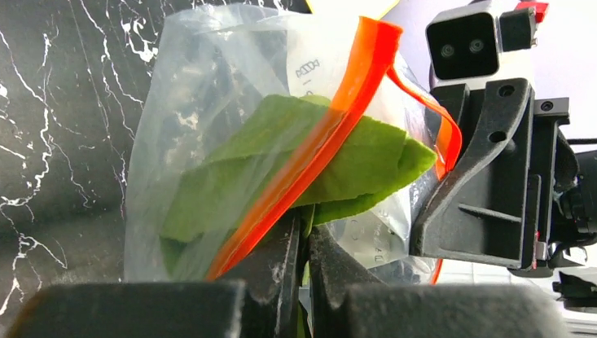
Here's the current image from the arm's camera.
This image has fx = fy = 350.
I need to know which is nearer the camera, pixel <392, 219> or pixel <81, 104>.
pixel <392, 219>
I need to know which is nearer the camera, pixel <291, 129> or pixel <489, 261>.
pixel <291, 129>
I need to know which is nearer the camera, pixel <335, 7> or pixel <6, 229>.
pixel <6, 229>
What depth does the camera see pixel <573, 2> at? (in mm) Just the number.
610
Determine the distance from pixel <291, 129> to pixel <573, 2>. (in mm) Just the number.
764
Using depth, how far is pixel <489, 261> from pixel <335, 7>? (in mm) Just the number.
610
